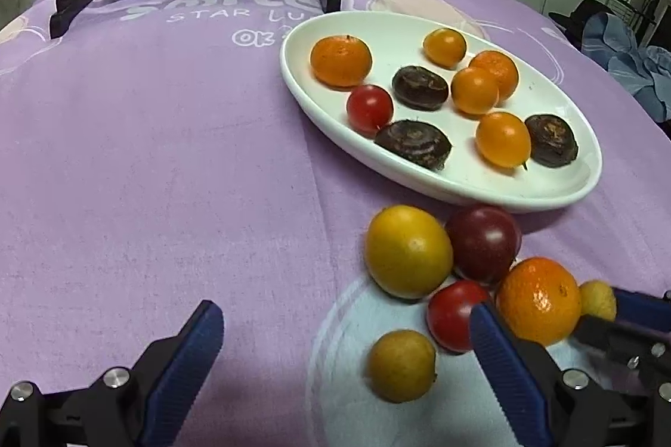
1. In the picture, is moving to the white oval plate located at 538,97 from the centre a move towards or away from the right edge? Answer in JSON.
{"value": "towards"}
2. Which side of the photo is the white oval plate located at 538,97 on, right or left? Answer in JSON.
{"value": "right"}
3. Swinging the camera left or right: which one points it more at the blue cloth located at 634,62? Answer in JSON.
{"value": "right"}
